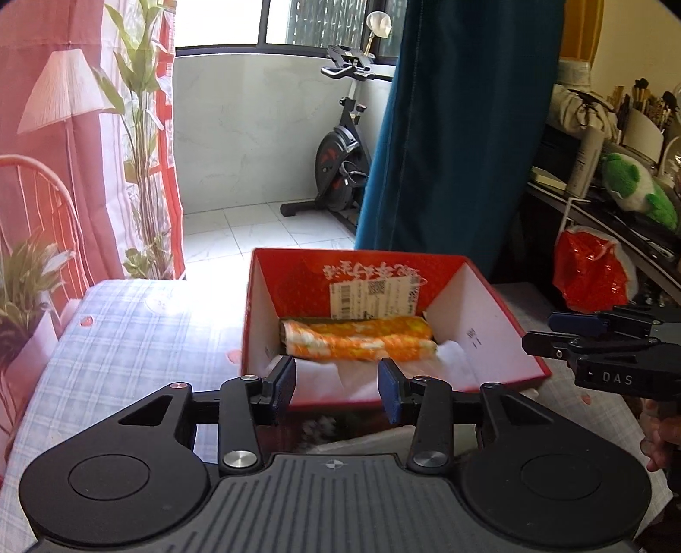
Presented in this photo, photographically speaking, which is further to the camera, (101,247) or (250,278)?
(101,247)

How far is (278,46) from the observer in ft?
5.262

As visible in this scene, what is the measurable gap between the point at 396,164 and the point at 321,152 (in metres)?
1.481

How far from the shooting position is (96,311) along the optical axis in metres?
0.422

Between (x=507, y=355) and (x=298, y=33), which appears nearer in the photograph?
(x=507, y=355)

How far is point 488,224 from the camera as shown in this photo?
0.556 meters

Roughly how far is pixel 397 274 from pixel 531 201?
498mm

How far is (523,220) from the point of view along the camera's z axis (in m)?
0.762

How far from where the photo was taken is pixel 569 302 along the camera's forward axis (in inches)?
17.63

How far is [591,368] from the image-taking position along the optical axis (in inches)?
5.95

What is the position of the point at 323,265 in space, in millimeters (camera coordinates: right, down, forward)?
(-22, -15, 420)

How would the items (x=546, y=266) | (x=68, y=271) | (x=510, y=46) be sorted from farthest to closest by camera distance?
(x=546, y=266)
(x=68, y=271)
(x=510, y=46)

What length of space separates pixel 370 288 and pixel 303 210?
5.435ft

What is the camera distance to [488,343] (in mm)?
368

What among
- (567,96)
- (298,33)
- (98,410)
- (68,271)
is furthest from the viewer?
(298,33)

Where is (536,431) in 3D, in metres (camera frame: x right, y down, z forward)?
(0.048, 0.037, 0.061)

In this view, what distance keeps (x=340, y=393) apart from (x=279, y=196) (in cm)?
199.1

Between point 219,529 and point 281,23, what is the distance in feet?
7.480

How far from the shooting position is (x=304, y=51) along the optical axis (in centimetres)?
167.7

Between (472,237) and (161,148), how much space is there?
81.6 centimetres

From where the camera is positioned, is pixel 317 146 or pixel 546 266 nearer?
pixel 546 266

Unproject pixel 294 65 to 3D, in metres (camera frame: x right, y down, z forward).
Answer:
(-0.281, -1.320, 1.681)

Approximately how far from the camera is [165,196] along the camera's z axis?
80.8 centimetres
